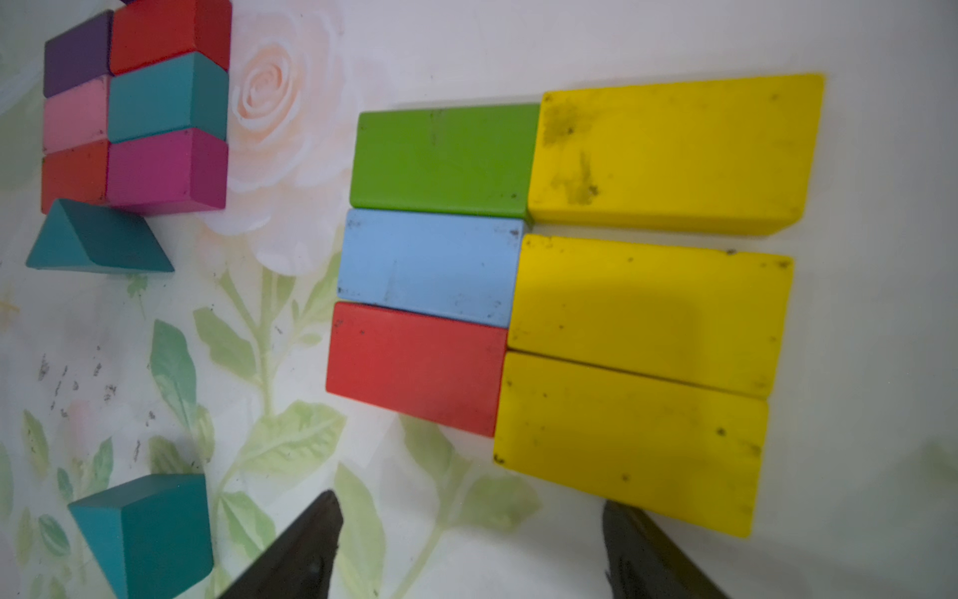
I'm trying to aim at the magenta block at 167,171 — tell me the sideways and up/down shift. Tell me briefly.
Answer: Move the gripper 13.5 centimetres left and 7.4 centimetres up.
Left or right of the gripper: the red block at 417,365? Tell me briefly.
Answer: Confirmed: left.
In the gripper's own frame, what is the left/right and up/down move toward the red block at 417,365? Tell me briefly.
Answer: Move the gripper 1.7 centimetres left and 2.7 centimetres up.
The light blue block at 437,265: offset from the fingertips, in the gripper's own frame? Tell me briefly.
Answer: It's 1.1 centimetres left, 5.4 centimetres up and 3.6 centimetres forward.
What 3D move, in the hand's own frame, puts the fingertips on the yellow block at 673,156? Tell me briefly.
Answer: It's 4.9 centimetres right, 8.3 centimetres up and 2.7 centimetres forward.
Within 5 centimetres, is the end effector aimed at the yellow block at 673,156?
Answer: No
